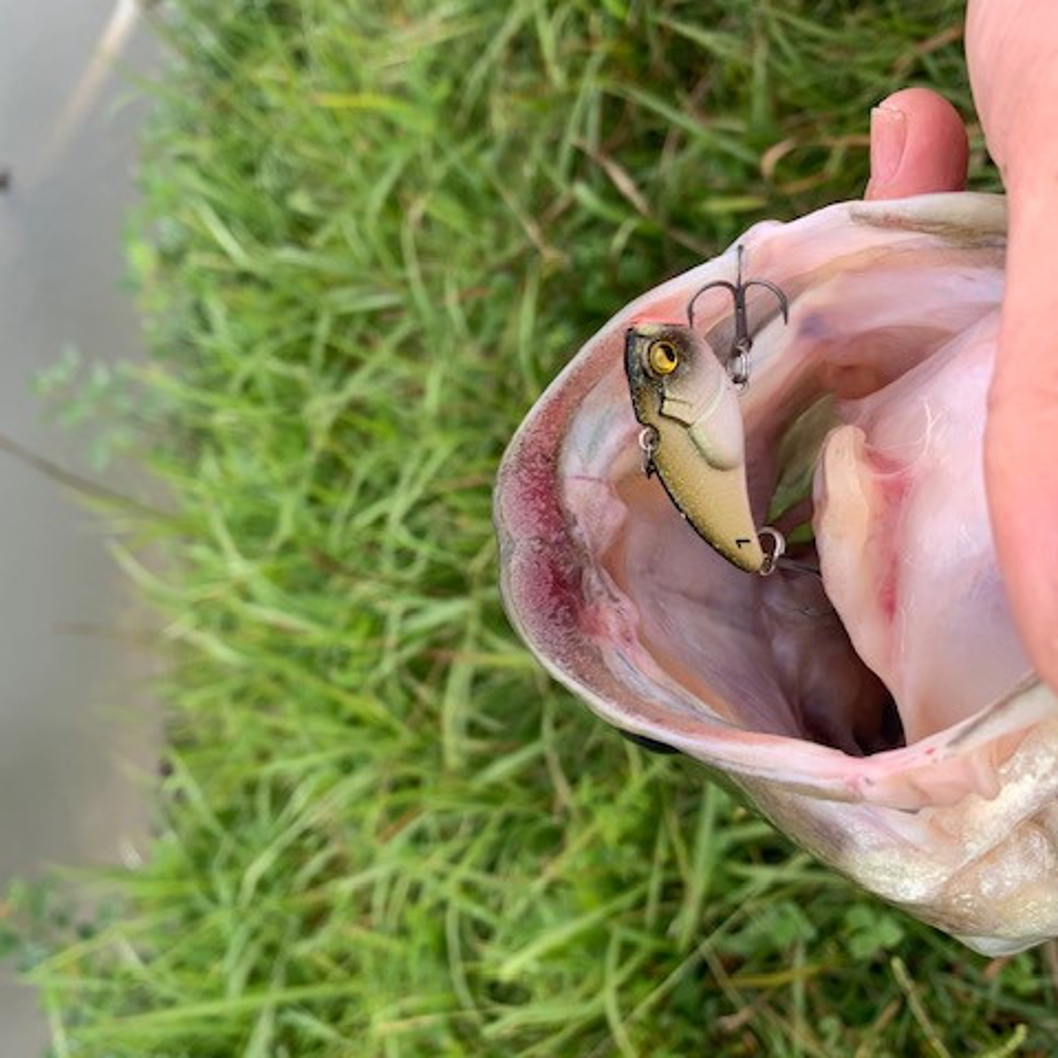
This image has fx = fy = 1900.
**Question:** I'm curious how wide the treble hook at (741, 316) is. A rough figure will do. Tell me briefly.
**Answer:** Maybe 15 millimeters.

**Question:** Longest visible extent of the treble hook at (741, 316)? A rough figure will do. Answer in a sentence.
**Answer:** I'd guess 22 millimeters.

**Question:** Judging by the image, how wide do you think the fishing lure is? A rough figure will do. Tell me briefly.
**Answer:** Close to 14 millimeters.

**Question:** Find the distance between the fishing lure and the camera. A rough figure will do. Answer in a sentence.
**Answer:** That's 259 millimeters.

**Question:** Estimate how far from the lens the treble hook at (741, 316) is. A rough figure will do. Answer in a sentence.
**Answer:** I'd estimate 280 millimeters.

